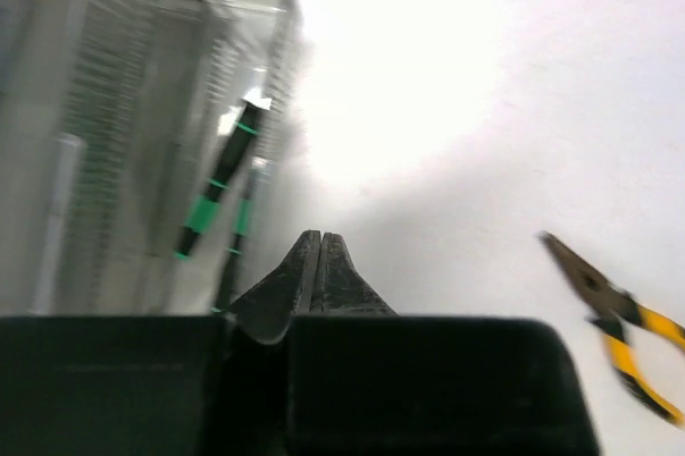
Does reaching the yellow-handled pliers seen at column 614, row 305 mean moving the hand left or right?
right

remaining fingertip advance to the yellow-handled pliers seen at column 614, row 305?
0.054 m

